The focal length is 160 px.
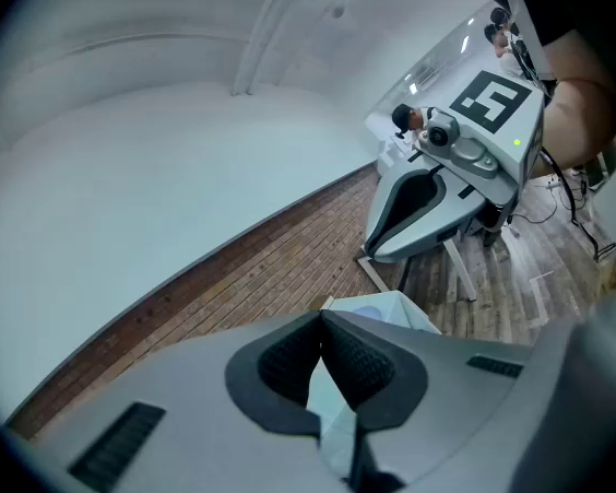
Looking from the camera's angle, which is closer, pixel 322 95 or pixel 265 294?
pixel 265 294

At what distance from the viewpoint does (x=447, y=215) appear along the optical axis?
9.9 centimetres

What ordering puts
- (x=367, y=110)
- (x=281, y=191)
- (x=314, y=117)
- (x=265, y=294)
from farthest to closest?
(x=367, y=110) > (x=314, y=117) > (x=281, y=191) > (x=265, y=294)

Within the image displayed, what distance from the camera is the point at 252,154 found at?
1165mm

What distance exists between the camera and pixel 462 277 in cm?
95.4

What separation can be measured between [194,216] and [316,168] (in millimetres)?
1148

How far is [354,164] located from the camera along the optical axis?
195.2 centimetres

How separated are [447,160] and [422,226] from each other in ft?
0.221

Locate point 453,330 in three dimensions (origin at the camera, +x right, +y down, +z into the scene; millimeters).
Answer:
(1093, 677, 941)

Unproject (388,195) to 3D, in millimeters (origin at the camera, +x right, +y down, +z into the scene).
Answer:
(75, -47, 139)

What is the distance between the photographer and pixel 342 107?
2.363m

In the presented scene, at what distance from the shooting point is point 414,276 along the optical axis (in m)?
1.872

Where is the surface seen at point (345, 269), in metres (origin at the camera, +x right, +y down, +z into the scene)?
(0.335, 0.209, 1.456)

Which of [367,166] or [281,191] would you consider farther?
[367,166]

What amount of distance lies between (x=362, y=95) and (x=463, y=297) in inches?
128.08

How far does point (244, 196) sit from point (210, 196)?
8.38 inches

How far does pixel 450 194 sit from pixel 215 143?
4.676 ft

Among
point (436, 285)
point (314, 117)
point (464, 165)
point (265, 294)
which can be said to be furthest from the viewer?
point (314, 117)

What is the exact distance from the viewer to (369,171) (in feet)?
8.101

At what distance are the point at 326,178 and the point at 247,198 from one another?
830 millimetres

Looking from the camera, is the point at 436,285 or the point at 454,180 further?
the point at 436,285

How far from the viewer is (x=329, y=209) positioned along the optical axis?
161.3 centimetres

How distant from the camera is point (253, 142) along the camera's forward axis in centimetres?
121.2
